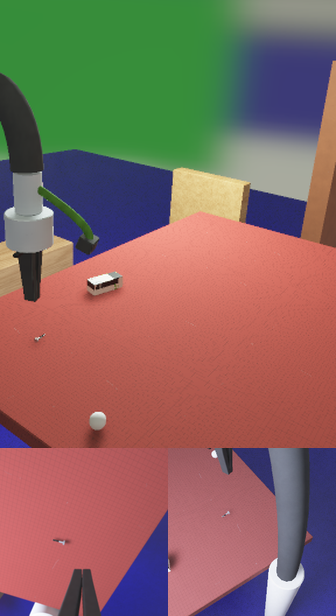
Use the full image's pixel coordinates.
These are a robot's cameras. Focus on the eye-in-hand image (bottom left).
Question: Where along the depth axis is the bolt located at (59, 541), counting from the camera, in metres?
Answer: 0.266 metres

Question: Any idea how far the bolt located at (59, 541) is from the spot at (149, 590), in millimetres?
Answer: 1511 millimetres

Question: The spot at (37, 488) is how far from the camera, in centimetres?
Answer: 23.4 centimetres

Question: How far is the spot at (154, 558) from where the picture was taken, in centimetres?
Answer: 125.4 centimetres

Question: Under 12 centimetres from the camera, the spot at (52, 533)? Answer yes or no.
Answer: No

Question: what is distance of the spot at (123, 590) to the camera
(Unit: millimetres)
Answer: 1426 millimetres

